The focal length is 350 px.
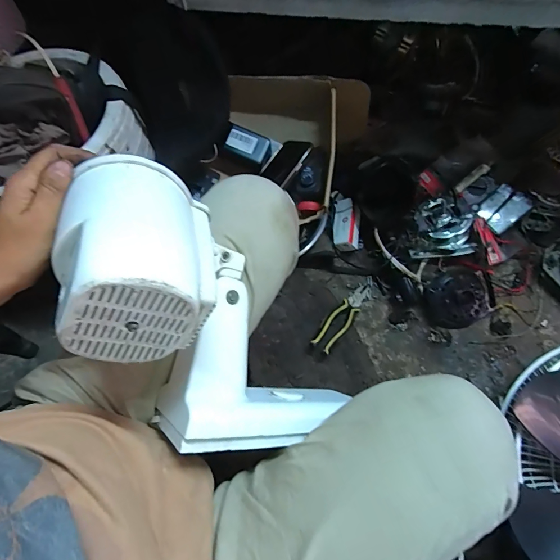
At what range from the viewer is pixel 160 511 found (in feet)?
1.027

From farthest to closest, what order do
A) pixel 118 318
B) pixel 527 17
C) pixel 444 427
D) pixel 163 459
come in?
pixel 527 17
pixel 163 459
pixel 444 427
pixel 118 318

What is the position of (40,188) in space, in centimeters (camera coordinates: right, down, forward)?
(-18.9, -7.3, 27.5)

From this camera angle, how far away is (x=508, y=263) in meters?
0.773

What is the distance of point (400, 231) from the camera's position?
76.4cm

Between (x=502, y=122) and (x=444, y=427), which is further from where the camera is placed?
(x=502, y=122)

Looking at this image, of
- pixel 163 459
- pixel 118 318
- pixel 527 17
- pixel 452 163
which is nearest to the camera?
pixel 118 318

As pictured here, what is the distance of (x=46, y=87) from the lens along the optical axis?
451mm

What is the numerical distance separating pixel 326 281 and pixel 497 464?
1.747 feet

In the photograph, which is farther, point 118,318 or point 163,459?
point 163,459

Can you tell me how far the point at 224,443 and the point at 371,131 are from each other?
702 millimetres

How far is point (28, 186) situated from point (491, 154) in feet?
2.812

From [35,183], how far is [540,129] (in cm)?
87.8

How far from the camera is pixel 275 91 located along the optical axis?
0.614 metres

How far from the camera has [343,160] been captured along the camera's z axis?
78.4 centimetres

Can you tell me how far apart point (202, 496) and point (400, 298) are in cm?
53.4

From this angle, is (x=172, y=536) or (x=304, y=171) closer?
(x=172, y=536)

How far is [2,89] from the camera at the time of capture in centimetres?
44.1

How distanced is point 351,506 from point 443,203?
626 millimetres

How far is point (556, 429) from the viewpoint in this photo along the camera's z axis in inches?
21.07

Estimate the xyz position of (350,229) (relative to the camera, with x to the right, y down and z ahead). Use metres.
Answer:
(0.153, -0.109, 0.753)

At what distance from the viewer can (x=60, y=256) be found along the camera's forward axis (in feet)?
0.869

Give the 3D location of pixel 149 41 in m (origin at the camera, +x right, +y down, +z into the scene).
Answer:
(-0.224, -0.410, 0.600)
